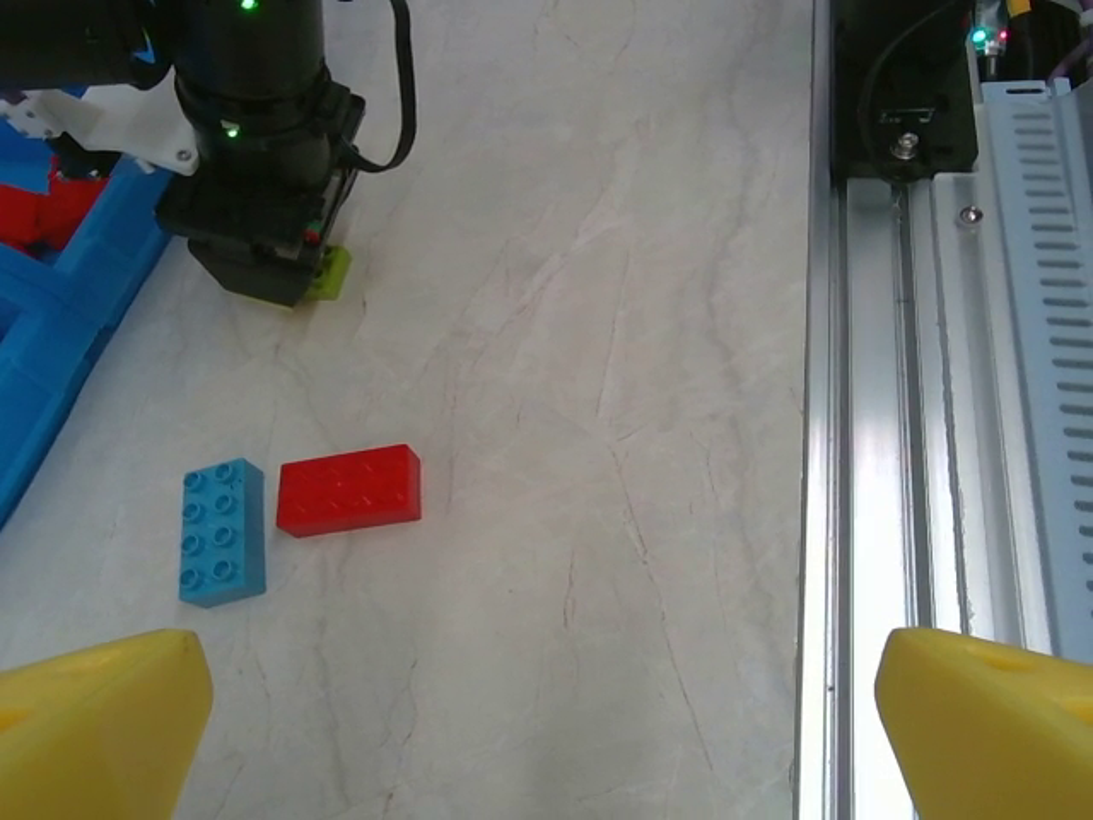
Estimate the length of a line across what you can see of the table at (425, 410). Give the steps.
Physical size ≈ 39.2 cm
Endpoints: (74, 410), (800, 410)
Apparent size = 800 - 74 = 726 px
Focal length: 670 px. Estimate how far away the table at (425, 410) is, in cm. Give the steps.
Depth = focal length · physical size / apparent size = 670 · 39.2 / 726 = 36.2 cm
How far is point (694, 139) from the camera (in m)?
0.392
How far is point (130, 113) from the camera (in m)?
0.292
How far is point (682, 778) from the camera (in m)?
0.249
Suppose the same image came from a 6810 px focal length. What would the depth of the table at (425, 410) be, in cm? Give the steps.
Depth = focal length · physical size / apparent size = 6810 · 39.2 / 726 = 367.7 cm
